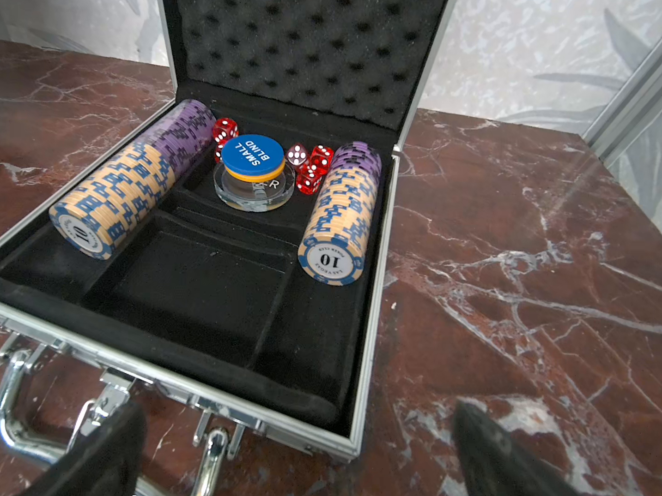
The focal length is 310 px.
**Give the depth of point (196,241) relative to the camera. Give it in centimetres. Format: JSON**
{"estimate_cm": 20.2}

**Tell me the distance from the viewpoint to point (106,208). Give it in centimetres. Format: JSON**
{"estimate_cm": 16.5}

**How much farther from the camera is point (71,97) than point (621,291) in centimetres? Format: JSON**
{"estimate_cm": 3.9}

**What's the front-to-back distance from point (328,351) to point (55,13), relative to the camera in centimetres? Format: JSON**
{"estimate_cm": 18.8}

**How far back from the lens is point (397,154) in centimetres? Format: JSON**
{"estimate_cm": 25.9}

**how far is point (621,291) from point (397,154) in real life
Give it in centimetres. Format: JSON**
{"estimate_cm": 18.7}

